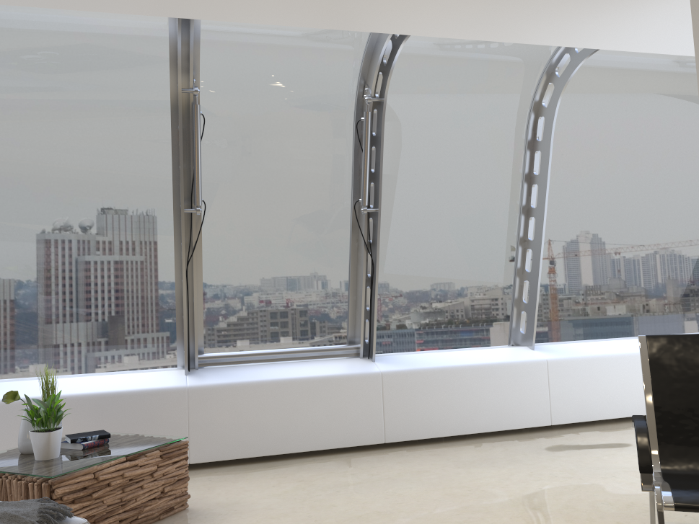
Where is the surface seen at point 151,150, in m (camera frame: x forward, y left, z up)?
(4.93, 1.52, 0.86)

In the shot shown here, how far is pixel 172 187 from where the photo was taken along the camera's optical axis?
5024mm

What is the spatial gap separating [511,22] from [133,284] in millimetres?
3385

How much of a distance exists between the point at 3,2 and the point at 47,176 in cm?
154

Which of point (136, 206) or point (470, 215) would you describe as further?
point (470, 215)

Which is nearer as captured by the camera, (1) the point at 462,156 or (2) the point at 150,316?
(2) the point at 150,316

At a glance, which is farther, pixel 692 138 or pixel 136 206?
pixel 692 138

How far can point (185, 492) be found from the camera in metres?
3.84

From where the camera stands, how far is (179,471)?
378cm

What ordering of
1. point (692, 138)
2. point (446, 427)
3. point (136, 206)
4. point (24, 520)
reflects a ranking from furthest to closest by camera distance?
point (692, 138), point (446, 427), point (136, 206), point (24, 520)

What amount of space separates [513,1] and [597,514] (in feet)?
9.55

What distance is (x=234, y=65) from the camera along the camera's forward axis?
4.84 metres

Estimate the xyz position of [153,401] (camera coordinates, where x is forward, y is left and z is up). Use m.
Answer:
(4.75, 1.46, -1.04)

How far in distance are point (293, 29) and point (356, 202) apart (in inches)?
55.5

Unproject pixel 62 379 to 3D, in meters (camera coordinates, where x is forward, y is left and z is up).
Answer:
(4.86, 2.18, -0.89)

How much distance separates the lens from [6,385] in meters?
4.71

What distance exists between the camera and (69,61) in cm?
456

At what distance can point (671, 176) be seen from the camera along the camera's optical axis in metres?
6.24

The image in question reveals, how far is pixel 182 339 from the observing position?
17.2 ft

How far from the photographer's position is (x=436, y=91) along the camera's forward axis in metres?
5.36

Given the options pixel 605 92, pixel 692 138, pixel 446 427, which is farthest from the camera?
pixel 692 138

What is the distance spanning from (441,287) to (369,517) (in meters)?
2.68

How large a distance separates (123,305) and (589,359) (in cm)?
405
